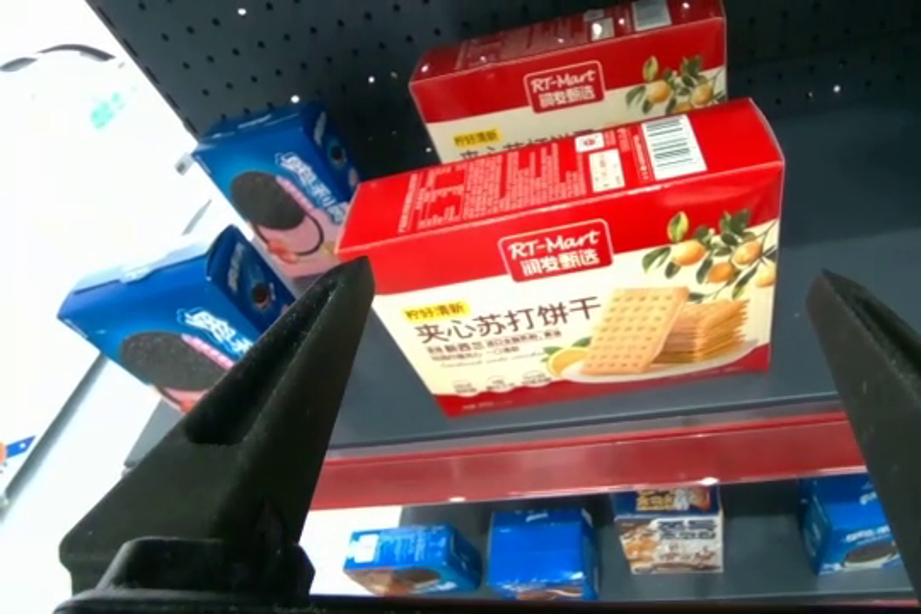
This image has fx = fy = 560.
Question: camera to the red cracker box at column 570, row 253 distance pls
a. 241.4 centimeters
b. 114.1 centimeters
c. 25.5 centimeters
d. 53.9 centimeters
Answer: c.

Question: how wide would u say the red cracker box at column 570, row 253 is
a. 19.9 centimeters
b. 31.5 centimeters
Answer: a.

